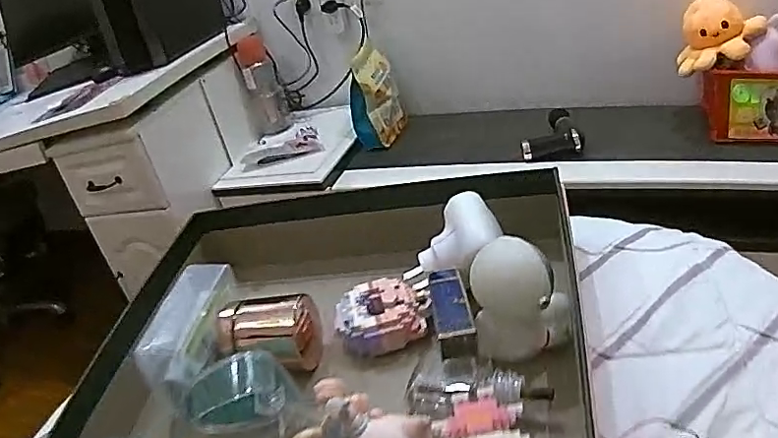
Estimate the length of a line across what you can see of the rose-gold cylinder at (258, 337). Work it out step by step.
Physical size ≈ 6.2 cm
Opposite edges: (218, 341), (321, 331)
Size in the image = √((321 - 218)² + (341 - 331)²) = 103 px
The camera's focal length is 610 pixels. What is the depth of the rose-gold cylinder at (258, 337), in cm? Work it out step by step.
Depth = focal length · physical size / size in the image = 610 · 6.2 / 103 = 36.7 cm
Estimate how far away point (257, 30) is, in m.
1.44
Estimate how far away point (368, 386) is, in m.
0.34
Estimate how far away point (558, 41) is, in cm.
126.0
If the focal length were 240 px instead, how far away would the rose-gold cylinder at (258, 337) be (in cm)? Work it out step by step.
Depth = focal length · physical size / size in the image = 240 · 6.2 / 103 = 14.4 cm
